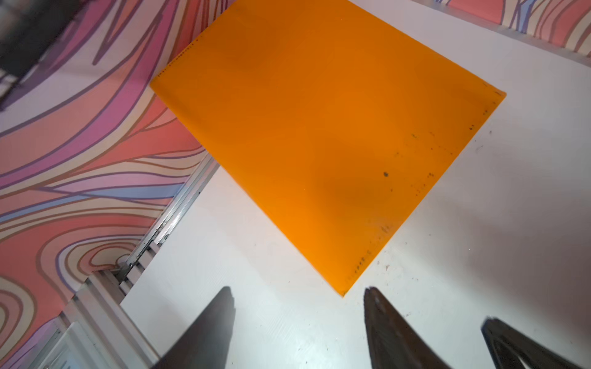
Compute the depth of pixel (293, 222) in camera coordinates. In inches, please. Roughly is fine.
8 inches

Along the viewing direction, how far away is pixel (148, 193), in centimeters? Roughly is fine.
35 centimeters

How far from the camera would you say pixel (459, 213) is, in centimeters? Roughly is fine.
29 centimeters

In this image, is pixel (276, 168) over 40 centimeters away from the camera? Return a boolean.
False

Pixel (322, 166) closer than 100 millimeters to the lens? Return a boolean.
False

